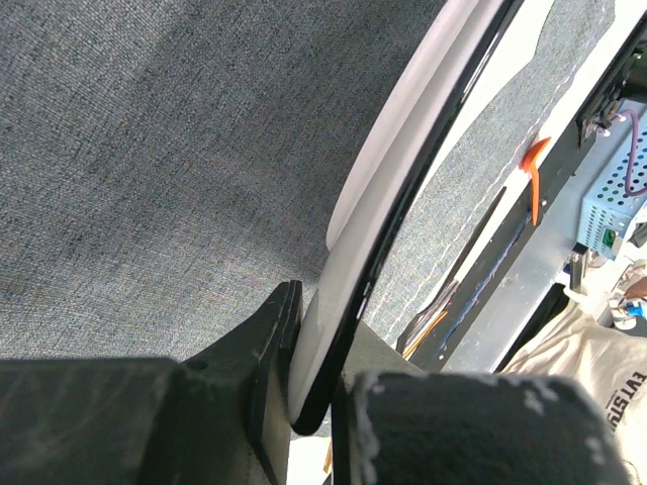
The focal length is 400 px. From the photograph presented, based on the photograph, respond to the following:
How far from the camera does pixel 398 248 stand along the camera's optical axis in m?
0.301

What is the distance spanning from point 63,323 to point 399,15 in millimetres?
198

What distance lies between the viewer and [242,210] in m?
0.179

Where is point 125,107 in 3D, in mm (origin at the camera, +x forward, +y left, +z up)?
(126, 65, 44)

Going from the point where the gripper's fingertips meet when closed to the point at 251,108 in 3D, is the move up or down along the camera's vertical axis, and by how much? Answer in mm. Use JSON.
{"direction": "up", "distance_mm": 71}

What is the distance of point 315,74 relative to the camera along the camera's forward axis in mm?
171

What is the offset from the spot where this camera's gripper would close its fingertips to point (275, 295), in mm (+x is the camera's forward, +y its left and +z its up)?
(-24, 12, 1)

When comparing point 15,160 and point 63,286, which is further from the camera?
point 63,286

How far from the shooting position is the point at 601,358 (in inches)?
41.88

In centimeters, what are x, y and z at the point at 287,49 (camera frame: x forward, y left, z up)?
(15.6, 1.6, 7.8)

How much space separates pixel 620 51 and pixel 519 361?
2.966 feet

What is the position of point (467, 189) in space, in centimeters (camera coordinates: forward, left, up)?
(33.6, -11.9, 4.8)

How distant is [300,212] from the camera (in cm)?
20.7

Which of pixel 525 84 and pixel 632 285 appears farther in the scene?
pixel 632 285

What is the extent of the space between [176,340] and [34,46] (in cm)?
13.0

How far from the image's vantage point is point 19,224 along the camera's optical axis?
12.1 centimetres

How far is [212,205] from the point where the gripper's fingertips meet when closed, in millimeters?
58

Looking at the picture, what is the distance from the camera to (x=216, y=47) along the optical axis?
0.449ft

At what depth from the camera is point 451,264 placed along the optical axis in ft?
1.287

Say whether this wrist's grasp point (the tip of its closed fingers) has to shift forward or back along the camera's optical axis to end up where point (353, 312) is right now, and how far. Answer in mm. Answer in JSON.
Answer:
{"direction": "back", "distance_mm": 76}

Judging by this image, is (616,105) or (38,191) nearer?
(38,191)

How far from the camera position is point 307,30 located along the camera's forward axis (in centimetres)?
15.8

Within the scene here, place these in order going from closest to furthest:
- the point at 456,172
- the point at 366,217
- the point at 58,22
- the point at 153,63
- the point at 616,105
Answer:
the point at 366,217 < the point at 58,22 < the point at 153,63 < the point at 456,172 < the point at 616,105

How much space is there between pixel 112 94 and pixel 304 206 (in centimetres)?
10.4

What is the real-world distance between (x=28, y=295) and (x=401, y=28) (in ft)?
0.640

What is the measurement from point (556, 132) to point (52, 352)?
480 mm

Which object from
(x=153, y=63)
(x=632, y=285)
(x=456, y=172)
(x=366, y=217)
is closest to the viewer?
(x=366, y=217)
